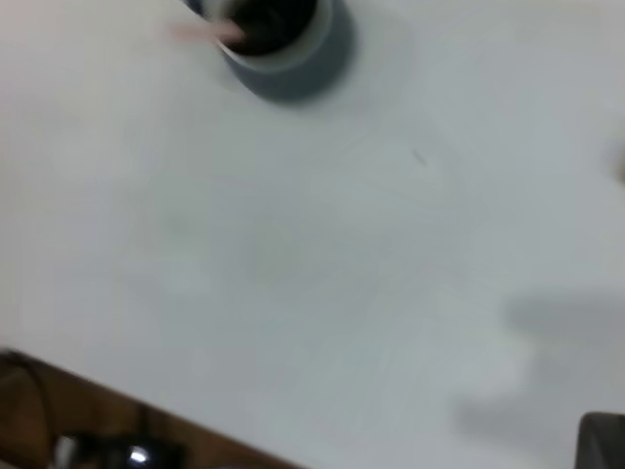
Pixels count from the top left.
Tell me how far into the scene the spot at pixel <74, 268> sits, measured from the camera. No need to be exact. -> 67 centimeters.
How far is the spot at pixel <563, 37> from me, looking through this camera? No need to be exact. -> 61 centimeters.
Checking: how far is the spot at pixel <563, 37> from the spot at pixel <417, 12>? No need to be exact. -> 11 centimeters.
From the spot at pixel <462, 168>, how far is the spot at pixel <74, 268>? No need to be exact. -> 32 centimeters.
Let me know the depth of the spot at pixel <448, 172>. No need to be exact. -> 61 centimeters.
